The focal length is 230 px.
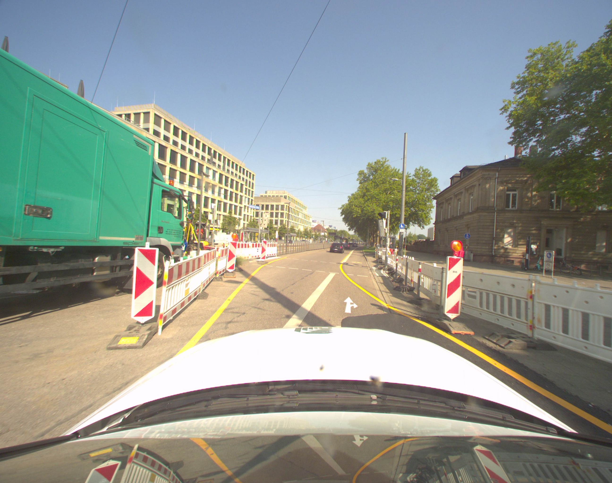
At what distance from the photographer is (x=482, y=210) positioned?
23.6 m

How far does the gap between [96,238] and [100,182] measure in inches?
40.6

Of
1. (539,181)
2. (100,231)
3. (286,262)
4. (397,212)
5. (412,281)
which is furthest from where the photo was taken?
(397,212)

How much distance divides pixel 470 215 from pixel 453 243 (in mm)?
5814

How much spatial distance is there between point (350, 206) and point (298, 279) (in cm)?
3453

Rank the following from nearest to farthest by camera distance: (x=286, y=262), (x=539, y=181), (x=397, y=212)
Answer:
(x=286, y=262) < (x=539, y=181) < (x=397, y=212)

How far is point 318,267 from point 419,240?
46.6 metres

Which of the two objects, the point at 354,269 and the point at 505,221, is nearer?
the point at 354,269

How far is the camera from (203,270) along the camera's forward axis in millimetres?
5794

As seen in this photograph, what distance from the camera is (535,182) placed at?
890 inches

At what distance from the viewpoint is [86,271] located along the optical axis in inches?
163

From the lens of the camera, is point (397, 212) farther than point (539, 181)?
Yes

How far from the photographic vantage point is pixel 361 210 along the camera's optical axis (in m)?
44.2

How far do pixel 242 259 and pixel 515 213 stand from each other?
26.7 metres

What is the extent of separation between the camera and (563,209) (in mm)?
21783

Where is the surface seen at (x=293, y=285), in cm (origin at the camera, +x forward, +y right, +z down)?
(699, -52, 135)

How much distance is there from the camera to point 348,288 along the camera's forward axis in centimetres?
696

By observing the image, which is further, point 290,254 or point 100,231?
point 290,254

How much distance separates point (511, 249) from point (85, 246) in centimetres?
3087

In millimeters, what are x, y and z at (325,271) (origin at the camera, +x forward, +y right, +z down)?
(10187, 679, 1389)

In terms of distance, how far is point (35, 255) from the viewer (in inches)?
146

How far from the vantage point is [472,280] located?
184 inches

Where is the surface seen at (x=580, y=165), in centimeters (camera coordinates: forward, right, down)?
(1600, 1892, -513)
